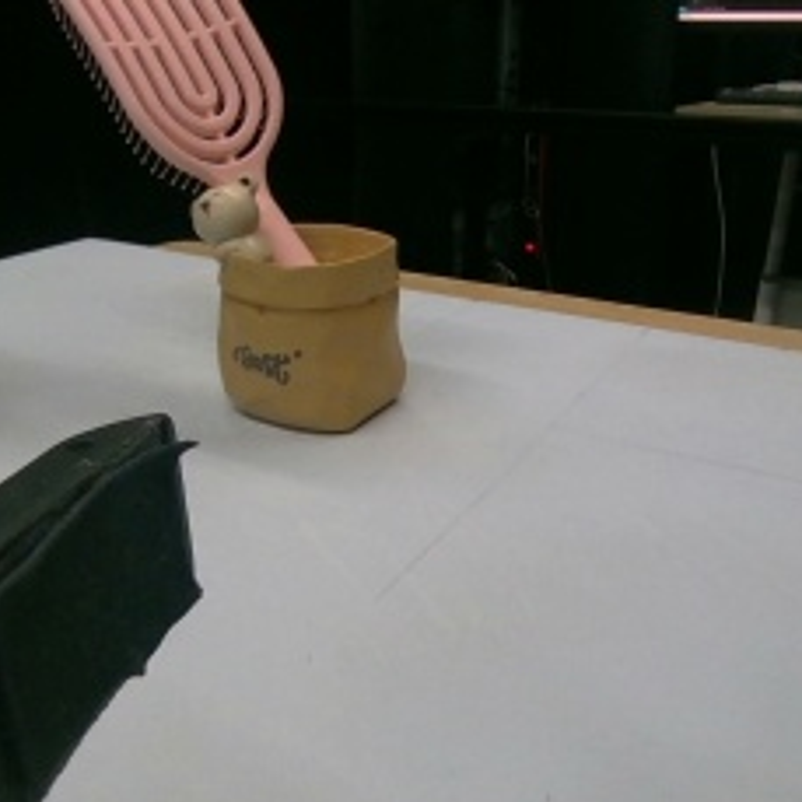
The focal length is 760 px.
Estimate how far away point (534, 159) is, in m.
2.015
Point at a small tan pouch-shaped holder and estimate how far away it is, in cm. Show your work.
Position in the image: (309, 316)
Opposite edges: (222, 327), (397, 327)
Apparent size = 397 - 222 = 175 px
Actual size ≈ 7.6 cm
Depth = focal length × actual size / apparent size = 760 × 7.6 / 175 = 33.0 cm
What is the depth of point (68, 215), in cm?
133.0
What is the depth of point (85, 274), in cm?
56.5
